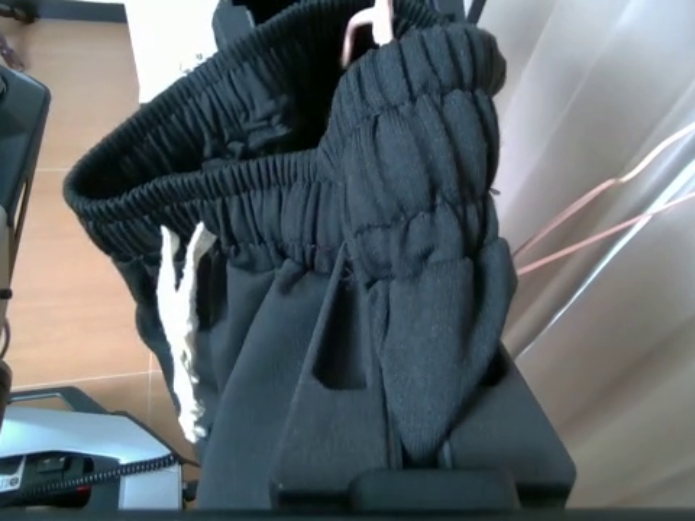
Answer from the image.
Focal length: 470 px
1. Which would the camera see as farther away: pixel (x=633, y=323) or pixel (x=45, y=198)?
Pixel (x=45, y=198) is farther.
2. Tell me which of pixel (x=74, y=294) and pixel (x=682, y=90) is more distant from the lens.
Pixel (x=74, y=294) is more distant.
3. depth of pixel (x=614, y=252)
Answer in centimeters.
Somewhere near 71.5 cm.
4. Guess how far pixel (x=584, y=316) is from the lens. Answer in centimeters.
I'd estimate 80.0 cm.
